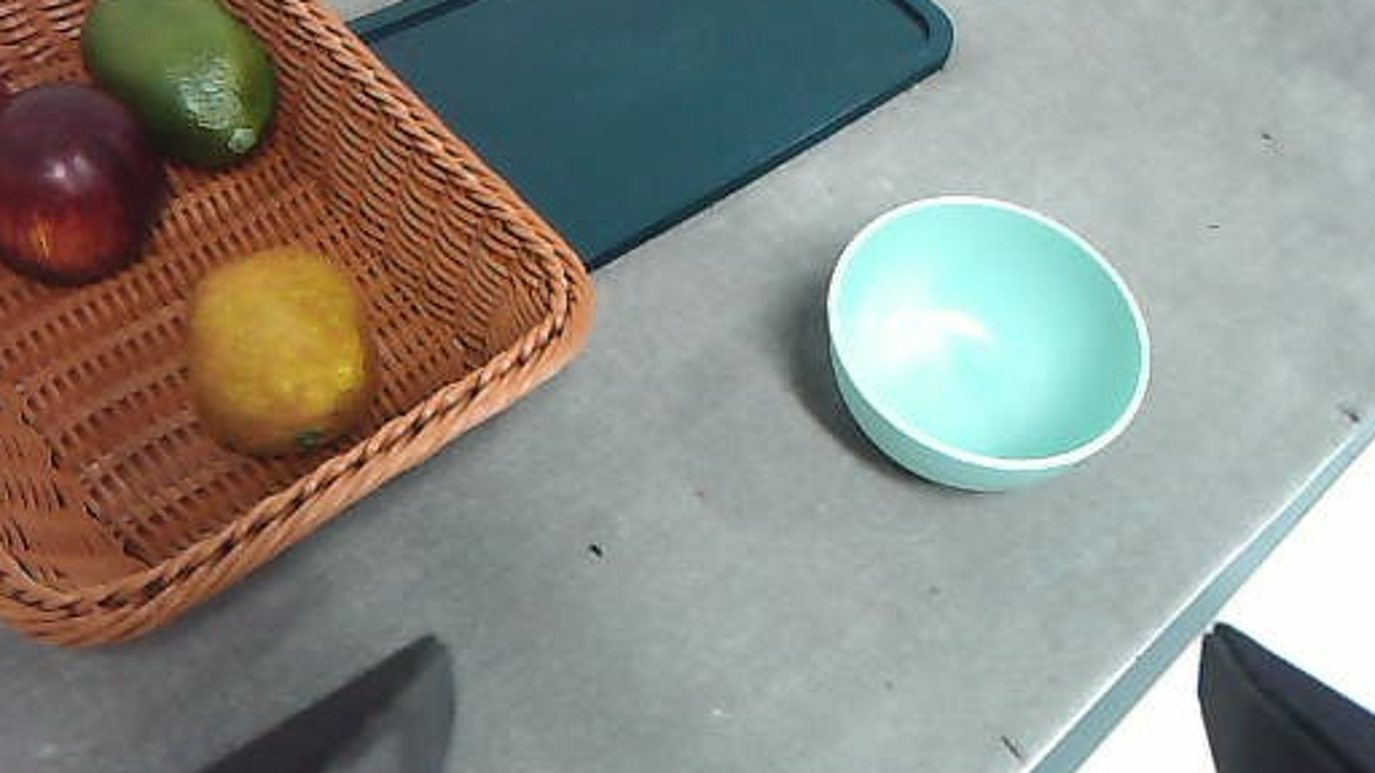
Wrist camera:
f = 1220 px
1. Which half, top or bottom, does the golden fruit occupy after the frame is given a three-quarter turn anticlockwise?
Top.
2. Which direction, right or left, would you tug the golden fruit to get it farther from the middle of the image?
Left.
